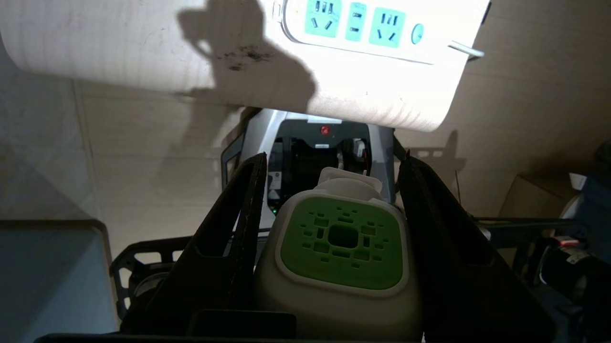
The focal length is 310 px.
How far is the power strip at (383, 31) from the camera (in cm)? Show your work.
Actual size ~ 16.4 cm
Endpoints: (284, 31), (442, 31)
Apparent size = 442 - 284 = 158 px
Depth = focal length * actual size / apparent size = 310 * 16.4 / 158 = 32.2 cm
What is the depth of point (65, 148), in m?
1.039
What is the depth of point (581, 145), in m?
1.369
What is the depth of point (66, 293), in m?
0.935
